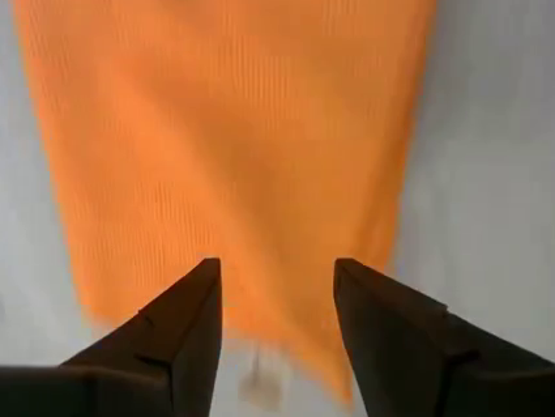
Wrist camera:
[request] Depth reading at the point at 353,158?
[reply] It's about 16.1 centimetres away.
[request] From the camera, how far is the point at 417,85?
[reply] Its depth is about 14.5 centimetres.
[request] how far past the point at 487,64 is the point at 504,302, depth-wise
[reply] I'd say 3.8 centimetres.
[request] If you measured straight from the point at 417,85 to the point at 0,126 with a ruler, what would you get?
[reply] Somewhere around 18.4 centimetres.
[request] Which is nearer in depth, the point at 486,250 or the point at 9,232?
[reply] The point at 486,250 is closer to the camera.
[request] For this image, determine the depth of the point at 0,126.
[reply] Somewhere near 19.0 centimetres.
